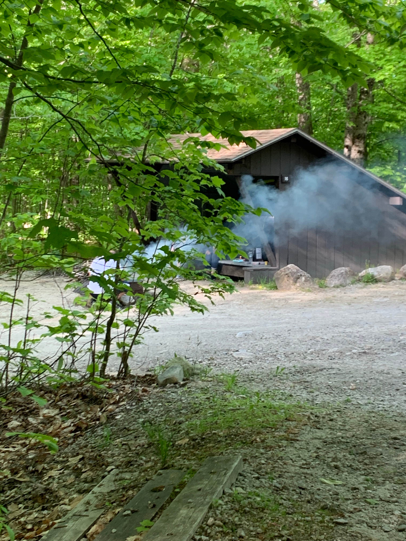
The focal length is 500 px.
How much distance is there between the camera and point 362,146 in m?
18.6

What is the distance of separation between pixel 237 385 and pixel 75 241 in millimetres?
3730

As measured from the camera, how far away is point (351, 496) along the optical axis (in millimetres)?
2820

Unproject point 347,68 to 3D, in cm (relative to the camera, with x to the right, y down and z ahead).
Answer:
(106, -148, 369)

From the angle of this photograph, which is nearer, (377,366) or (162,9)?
(162,9)

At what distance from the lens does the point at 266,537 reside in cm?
240

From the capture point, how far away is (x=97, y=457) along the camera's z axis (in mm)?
3893

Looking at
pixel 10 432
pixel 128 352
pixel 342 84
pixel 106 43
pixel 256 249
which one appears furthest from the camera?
pixel 256 249

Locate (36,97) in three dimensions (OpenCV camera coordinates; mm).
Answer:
(-1382, -1440, 4188)

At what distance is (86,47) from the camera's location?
4.29m

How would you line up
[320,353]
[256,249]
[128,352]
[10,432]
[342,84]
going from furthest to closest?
1. [256,249]
2. [320,353]
3. [128,352]
4. [342,84]
5. [10,432]

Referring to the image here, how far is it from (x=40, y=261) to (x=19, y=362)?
123 cm

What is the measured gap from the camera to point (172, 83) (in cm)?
319

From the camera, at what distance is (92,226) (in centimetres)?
359

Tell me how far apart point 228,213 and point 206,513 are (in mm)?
2366

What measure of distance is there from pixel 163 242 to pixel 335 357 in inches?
275

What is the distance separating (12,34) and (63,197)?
1483 mm

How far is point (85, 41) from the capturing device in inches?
172

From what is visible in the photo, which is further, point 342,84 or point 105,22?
point 105,22

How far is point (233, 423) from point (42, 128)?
136 inches

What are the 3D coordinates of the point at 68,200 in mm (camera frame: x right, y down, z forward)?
(-1582, -826, 5918)

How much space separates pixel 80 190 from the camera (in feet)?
12.6

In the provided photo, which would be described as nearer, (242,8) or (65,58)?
(242,8)
